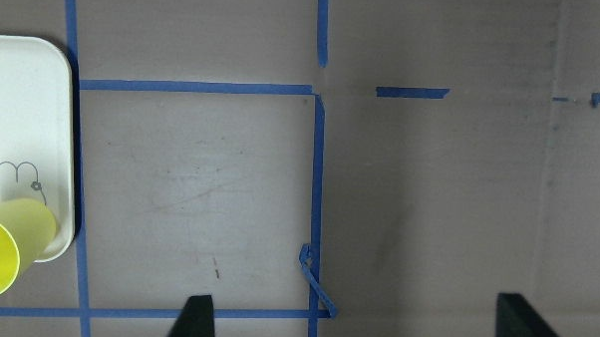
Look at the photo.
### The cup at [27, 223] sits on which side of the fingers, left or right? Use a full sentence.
Aligning the TCP with the cup at [27, 223] requires a shift to the left.

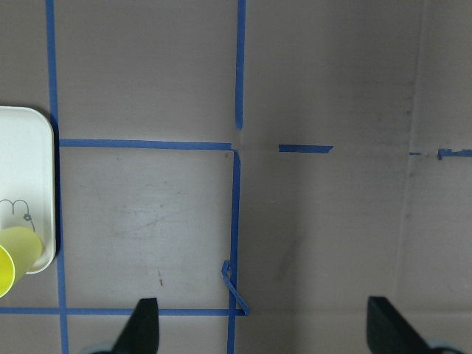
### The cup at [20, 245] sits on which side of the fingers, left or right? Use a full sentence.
Aligning the TCP with the cup at [20, 245] requires a shift to the left.

